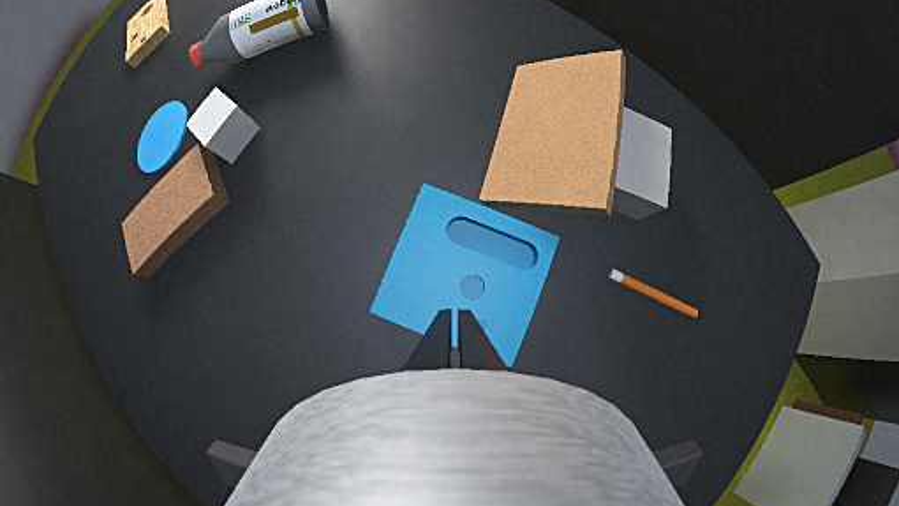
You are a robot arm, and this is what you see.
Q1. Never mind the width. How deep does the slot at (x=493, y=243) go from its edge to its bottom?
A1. 13 millimeters.

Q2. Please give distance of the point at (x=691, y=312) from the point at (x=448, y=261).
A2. 222 millimeters.

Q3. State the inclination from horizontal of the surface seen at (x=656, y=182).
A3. 0°.

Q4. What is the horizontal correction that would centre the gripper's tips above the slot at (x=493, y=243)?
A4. 54 millimeters.

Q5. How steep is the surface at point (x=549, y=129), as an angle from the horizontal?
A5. 41°.

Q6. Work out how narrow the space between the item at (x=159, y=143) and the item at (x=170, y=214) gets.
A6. 38 millimeters.

